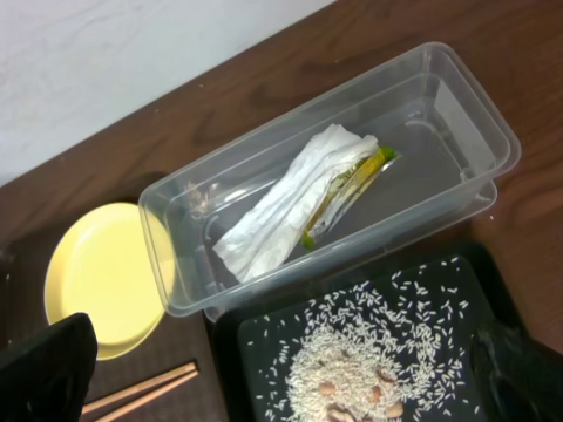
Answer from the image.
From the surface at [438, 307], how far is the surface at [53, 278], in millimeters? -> Best guess: 455mm.
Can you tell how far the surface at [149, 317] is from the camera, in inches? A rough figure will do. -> Roughly 17in from the viewpoint.
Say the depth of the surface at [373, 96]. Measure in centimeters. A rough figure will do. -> About 36cm from the camera.
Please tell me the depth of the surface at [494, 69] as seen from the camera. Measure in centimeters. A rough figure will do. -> Maybe 41cm.
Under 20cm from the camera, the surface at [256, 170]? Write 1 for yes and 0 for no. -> 0
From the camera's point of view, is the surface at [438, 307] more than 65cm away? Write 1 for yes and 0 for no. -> 0
